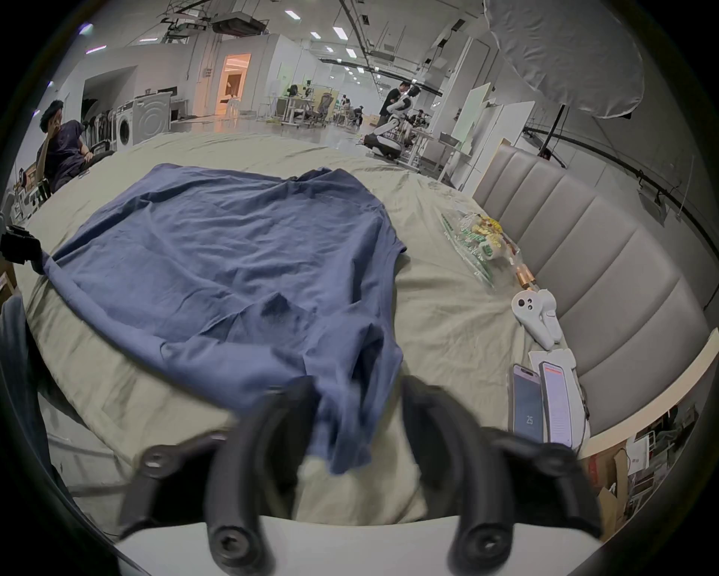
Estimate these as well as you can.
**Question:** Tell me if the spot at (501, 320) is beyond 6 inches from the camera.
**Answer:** yes

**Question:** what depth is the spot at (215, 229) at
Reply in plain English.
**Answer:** The camera sees the spot at (215, 229) at a depth of 26.9 centimetres.

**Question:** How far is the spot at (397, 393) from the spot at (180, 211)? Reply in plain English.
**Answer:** The 3D distance between the spot at (397, 393) and the spot at (180, 211) comes to 43.4 centimetres.

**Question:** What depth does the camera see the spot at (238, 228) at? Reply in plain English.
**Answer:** The z-distance from the camera to the spot at (238, 228) is 28.7 centimetres.

